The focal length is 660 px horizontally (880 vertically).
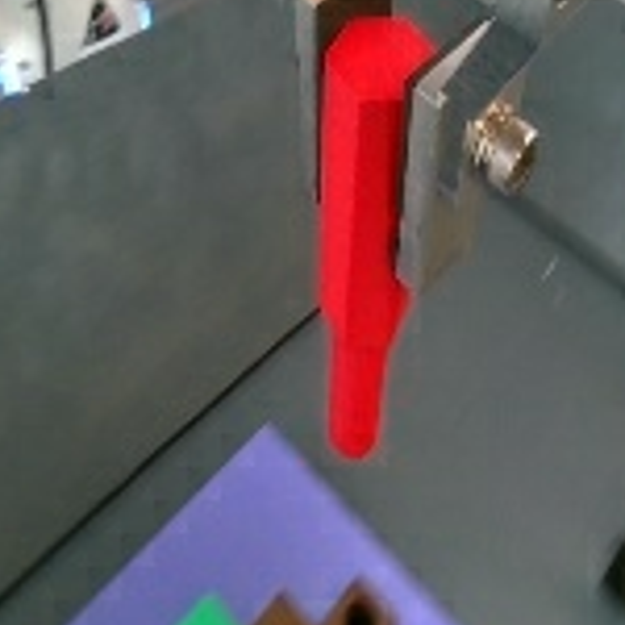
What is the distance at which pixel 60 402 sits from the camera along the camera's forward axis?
44.3cm

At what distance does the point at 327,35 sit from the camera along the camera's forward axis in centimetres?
13.0

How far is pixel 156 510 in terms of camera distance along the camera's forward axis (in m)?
0.458

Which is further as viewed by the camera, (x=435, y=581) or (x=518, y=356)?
(x=518, y=356)

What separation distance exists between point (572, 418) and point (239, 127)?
321 mm

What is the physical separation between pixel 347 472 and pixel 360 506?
2.3 cm

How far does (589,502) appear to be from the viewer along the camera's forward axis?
47.3 centimetres

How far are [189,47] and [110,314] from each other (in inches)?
6.57

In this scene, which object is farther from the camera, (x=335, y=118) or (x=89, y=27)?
(x=89, y=27)

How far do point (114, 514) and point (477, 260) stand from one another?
0.362 m

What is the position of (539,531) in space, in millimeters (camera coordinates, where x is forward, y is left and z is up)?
(457, -163, -118)

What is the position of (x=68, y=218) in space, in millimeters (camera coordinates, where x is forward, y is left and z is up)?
(453, 165, 48)

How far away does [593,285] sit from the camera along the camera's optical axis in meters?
0.602

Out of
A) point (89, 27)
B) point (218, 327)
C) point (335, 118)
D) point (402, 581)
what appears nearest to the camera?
point (335, 118)

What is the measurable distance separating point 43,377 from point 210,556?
0.150 meters

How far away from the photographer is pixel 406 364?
1.770ft

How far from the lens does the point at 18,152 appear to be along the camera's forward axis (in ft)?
1.436

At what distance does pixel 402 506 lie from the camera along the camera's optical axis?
0.466 meters

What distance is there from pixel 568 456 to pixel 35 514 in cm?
38.5

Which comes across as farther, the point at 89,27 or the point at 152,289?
the point at 89,27

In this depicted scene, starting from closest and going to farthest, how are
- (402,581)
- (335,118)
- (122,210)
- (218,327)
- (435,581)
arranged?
1. (335,118)
2. (402,581)
3. (435,581)
4. (122,210)
5. (218,327)

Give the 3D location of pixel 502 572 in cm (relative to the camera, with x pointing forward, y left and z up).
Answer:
(43.9, -13.1, -13.4)

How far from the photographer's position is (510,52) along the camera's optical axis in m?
0.102
